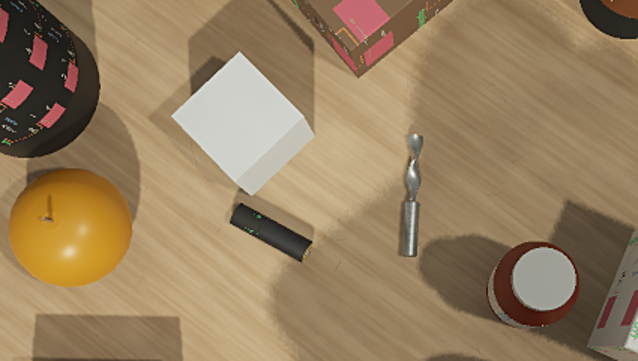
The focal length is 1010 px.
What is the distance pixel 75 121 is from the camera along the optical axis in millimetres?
620

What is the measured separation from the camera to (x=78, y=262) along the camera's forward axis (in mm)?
569

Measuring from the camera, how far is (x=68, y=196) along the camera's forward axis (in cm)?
56.9

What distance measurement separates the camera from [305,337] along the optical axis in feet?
1.973

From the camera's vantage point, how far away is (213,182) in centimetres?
62.3

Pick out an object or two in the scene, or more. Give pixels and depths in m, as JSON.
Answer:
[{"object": "block", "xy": [243, 124], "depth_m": 0.572}, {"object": "battery", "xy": [270, 232], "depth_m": 0.600}, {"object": "bottle", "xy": [533, 286], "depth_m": 0.476}]

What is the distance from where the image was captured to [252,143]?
1.867 ft

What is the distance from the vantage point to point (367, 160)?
615 millimetres
